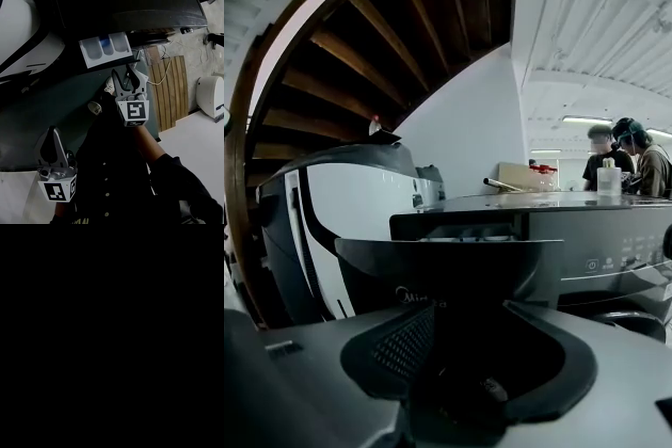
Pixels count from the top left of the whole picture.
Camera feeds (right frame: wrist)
Input: In this image, which is closer: the spot at pixel (546,208) or the spot at pixel (383,127)? Answer in a sentence.
Output: That's the spot at pixel (546,208).
Input: Please report the distance between the lens and the washing machine near (612,251). A rough figure will do. Answer in a sentence.
Output: I'd estimate 13 centimeters.
Input: Does the camera see the spot at pixel (382,275) from a shorter distance than the spot at pixel (444,123)? (yes/no)
Output: Yes
Input: So how far away from us is the spot at pixel (617,217) in this picture? A rough figure will do. Answer in a sentence.
Output: That's 13 centimeters.
Input: How far away does the spot at pixel (328,202) sit from the point where this was shot? A rough figure will do. Answer in a sentence.
Output: It's roughly 41 centimeters from the lens.
Input: What's the camera's distance to the spot at pixel (515,182)? A rough figure will do. Tell me briefly.
Output: Maybe 136 centimeters.
Input: Please compute the straight-line distance between the spot at pixel (383,127) and the washing machine near (612,251). A rough figure will do. Tell me briefly.
Output: Estimated: 184 centimeters.
